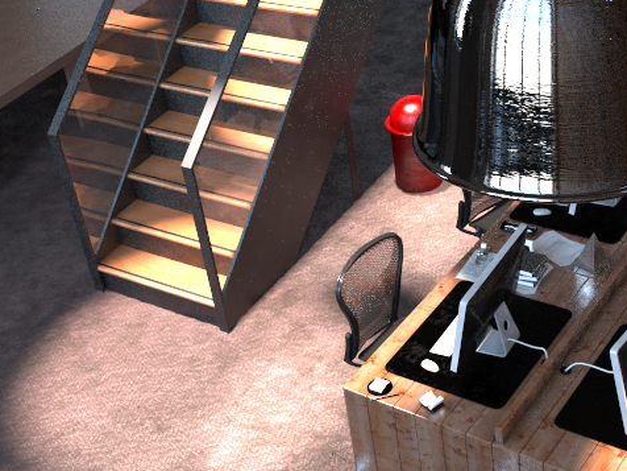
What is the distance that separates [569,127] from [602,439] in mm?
4120

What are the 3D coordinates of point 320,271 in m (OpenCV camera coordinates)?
(0.05, 0.25, 8.10)

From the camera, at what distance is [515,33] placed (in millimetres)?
1573

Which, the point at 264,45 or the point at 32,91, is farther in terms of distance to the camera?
the point at 32,91

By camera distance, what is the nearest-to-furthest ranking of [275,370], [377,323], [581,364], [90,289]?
[581,364] → [377,323] → [275,370] → [90,289]

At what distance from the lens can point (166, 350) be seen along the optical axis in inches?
300

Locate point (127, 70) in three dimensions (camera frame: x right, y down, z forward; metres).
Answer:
(-1.28, -1.13, 8.02)

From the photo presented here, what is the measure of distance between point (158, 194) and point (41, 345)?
51.9 inches

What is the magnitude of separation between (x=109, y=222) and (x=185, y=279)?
750 millimetres

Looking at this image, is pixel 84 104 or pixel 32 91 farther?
pixel 32 91

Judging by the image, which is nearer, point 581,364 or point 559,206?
point 581,364

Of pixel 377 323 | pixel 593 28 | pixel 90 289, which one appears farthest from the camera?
pixel 90 289

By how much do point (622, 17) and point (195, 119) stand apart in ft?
22.5

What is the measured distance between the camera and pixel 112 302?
26.7ft

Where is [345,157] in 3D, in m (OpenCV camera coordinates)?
(0.26, -0.62, 9.31)

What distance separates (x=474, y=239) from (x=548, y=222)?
4.15 feet

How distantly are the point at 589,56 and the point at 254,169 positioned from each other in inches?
239

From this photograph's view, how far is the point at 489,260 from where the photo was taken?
6.72 m

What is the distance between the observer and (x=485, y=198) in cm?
759

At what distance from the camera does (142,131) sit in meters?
8.28

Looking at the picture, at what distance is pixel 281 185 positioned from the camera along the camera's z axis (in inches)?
309

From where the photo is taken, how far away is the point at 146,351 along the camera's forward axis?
301 inches

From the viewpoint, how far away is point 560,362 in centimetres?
590
